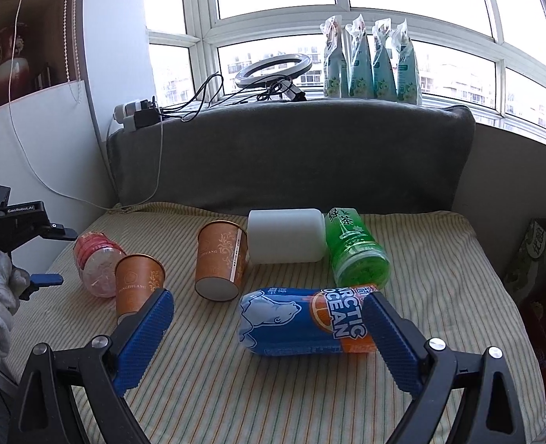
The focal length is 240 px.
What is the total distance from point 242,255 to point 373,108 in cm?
32.5

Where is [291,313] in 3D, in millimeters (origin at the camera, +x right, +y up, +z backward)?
(15, -74, -186)

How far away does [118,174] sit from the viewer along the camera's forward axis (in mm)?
544

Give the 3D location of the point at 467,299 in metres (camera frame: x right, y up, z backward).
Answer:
(0.242, -0.094, -0.215)

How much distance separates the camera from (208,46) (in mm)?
970

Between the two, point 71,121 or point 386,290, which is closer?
point 386,290

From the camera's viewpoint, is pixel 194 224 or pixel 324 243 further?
pixel 194 224

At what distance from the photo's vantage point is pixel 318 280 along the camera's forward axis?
296 mm

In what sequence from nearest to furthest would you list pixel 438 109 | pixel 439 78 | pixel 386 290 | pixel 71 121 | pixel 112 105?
pixel 386 290 → pixel 438 109 → pixel 71 121 → pixel 112 105 → pixel 439 78

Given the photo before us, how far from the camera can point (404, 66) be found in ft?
1.400

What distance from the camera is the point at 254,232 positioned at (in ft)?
0.971

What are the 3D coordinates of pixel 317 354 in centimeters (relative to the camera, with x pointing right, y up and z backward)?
(4.4, -12.8, -20.6)

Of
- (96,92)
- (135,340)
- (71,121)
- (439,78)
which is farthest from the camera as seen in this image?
(439,78)

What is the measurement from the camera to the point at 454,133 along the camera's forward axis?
1.067 feet

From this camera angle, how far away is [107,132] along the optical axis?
21.20 inches

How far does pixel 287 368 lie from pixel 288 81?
52.2 cm

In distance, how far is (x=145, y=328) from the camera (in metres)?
0.078

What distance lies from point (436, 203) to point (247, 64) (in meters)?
1.106

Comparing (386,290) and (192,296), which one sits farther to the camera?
(192,296)

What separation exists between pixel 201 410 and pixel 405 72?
709 millimetres

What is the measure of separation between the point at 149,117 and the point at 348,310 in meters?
0.556

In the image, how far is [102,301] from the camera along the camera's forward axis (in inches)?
11.11

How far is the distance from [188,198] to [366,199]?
377 mm
